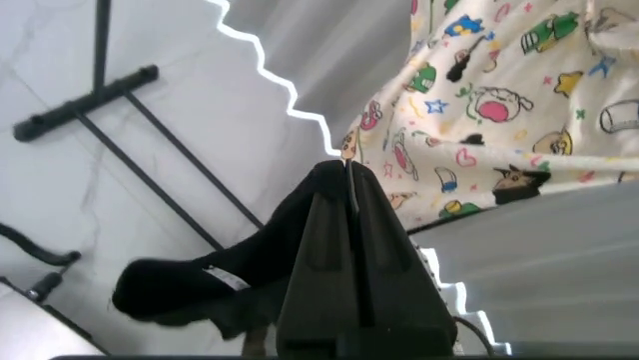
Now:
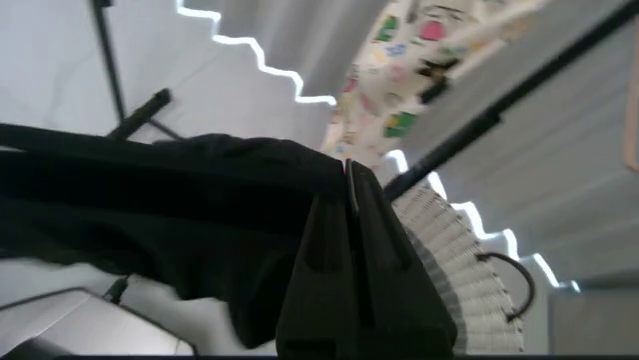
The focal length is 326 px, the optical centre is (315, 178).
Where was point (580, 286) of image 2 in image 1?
[512, 349]
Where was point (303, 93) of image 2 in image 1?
[295, 106]
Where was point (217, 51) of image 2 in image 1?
[218, 40]
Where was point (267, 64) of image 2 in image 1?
[265, 67]
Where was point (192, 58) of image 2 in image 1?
[190, 41]
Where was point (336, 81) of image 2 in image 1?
[333, 103]
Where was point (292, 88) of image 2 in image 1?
[285, 98]
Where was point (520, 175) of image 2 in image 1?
[486, 236]
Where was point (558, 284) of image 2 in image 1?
[494, 343]
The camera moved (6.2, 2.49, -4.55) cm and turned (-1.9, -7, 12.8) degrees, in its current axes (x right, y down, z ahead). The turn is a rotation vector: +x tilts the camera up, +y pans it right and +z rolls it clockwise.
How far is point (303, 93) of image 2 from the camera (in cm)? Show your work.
Same point in image 1: (295, 106)
Lens distortion: small
With the camera's turn undone = (295, 106) rotated by (1.9, 7, -12.8) degrees = (318, 97)
Parallax in x = 318 - 303 = 15 px
Pixels from centre = 318 - 315 = 3 px
Depth = (focal length * move right - pixels from centre * move ahead) / parallax = (326 * 6.2 - 3 * (-4.55)) / 15 = (2021.2 - (-13.65)) / 15 = 2034.85 / 15 = 135.7 cm
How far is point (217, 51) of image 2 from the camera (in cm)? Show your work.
Same point in image 1: (218, 40)
Lens distortion: small
With the camera's turn undone = (218, 40) rotated by (1.9, 7, -12.8) degrees = (230, 52)
Parallax in x = 230 - 217 = 13 px
Pixels from centre = 230 - 315 = -85 px
Depth = (focal length * move right - pixels from centre * move ahead) / parallax = (326 * 6.2 - (-85) * (-4.55)) / 13 = (2021.2 - 386.75) / 13 = 1634.45 / 13 = 125.7 cm
